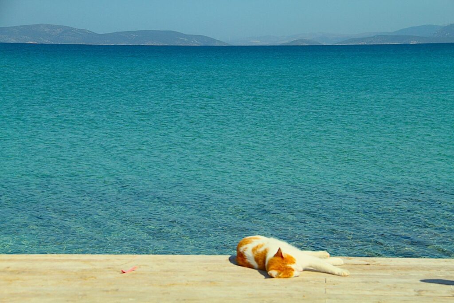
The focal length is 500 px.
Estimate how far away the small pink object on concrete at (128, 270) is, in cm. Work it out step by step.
Endpoints: (120, 272), (136, 268)
Real span ≈ 22.4 cm
Apparent span = √((136 − 120)² + (272 − 268)²) = 16 px
Distance = focal length × real span / apparent span = 500 × 22.4 / 16 = 700.0 cm
